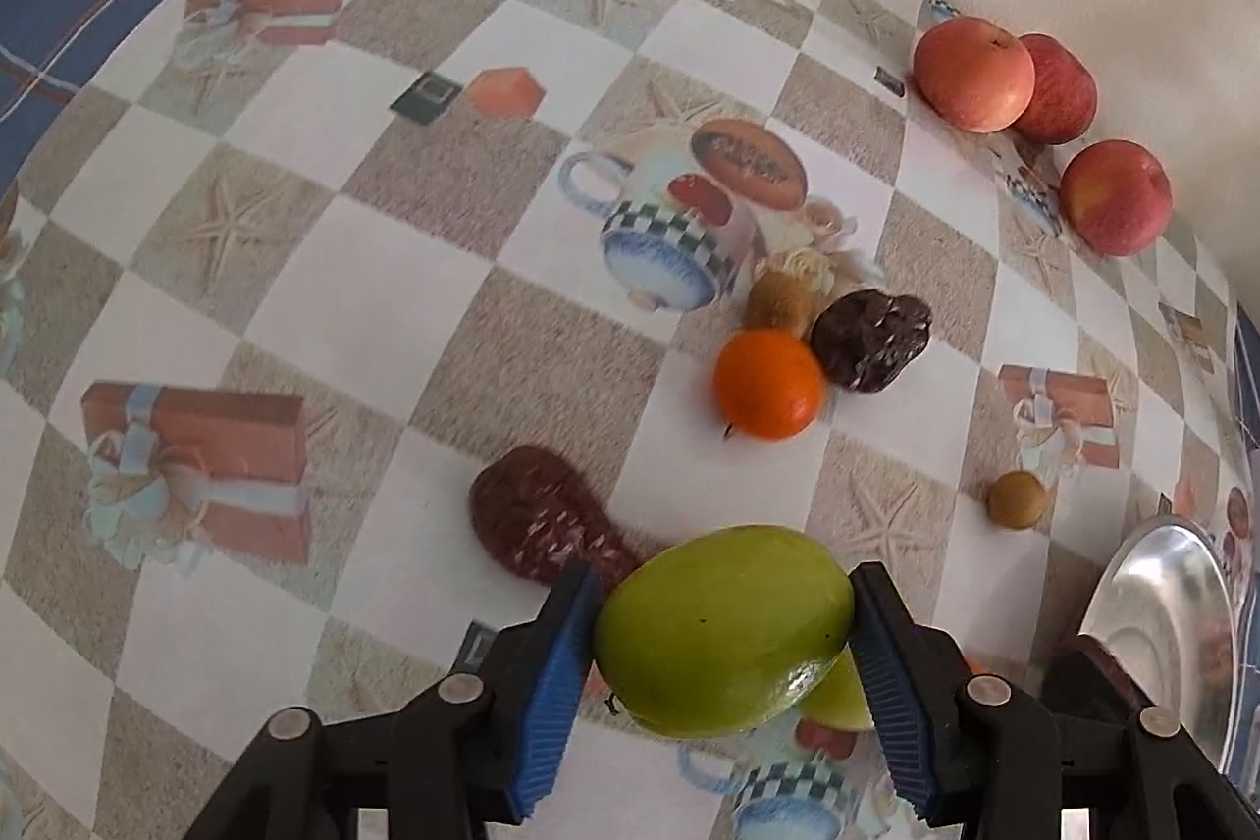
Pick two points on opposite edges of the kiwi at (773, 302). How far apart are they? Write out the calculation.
Physical size ≈ 2.3 cm
Endpoints: (749, 295), (815, 315)
Size in pixels = √((815 − 749)² + (315 − 295)²) = 69 px
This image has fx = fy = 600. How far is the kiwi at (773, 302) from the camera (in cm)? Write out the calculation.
Distance from the camera = focal length × physical size / size in pixels = 600 × 2.3 / 69 = 20.0 cm
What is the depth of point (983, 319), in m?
0.257
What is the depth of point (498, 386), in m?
0.174
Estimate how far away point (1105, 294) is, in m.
0.313
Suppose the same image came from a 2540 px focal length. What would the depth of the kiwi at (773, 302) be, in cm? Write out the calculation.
Distance from the camera = focal length × physical size / size in pixels = 2540 × 2.3 / 69 = 84.7 cm
